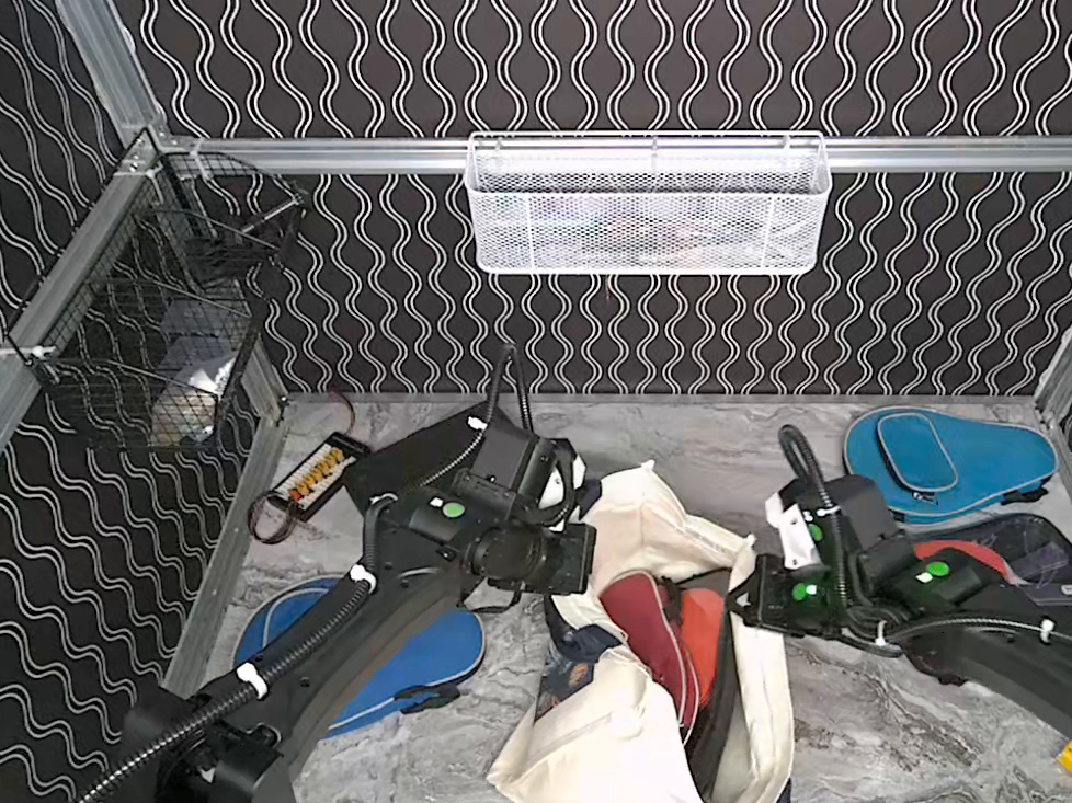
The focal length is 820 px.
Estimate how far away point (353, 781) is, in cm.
87.7
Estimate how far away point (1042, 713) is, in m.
0.533
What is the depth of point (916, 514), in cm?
108.3
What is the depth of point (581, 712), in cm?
80.8
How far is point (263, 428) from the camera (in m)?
1.264
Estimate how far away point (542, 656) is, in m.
0.954
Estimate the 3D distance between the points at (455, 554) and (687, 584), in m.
0.423
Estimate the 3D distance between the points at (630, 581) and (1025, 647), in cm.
50.8
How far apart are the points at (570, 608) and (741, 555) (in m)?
0.176
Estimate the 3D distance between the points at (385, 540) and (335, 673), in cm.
11.0
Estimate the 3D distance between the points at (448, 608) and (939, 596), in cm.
35.2
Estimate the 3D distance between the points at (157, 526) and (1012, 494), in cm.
108.0
